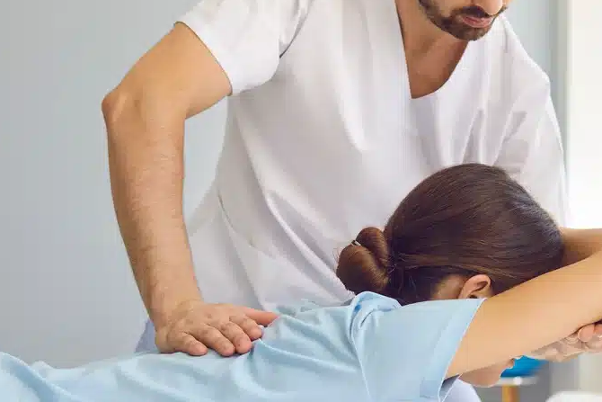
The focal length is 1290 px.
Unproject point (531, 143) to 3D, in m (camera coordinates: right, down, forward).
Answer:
(0.31, -0.08, 1.75)

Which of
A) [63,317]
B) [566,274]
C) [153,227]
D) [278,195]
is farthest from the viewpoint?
[63,317]

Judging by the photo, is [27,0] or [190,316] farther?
[27,0]

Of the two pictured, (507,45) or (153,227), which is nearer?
(153,227)

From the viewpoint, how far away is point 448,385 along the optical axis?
1147mm

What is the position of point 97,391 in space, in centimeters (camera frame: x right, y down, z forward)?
(-18, 17, 116)

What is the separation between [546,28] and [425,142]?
4.35m

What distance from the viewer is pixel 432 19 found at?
157 centimetres

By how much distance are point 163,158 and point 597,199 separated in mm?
4349

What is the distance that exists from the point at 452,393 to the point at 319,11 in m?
0.51

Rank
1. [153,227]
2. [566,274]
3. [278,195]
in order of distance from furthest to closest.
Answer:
1. [278,195]
2. [153,227]
3. [566,274]

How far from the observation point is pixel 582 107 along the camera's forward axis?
563cm

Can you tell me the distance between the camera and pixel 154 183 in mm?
1448

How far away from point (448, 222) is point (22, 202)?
4490 millimetres

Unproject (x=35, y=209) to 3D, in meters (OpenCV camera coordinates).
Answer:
(-1.13, 0.04, 5.63)

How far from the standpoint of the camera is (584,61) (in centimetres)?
566

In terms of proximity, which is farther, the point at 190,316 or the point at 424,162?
the point at 424,162

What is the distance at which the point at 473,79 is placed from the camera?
1.72 metres

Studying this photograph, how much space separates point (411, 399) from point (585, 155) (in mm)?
4689

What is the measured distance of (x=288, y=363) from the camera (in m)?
1.13

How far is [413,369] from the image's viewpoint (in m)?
1.08

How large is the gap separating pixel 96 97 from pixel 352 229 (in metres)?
4.16

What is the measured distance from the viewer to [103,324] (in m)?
5.62
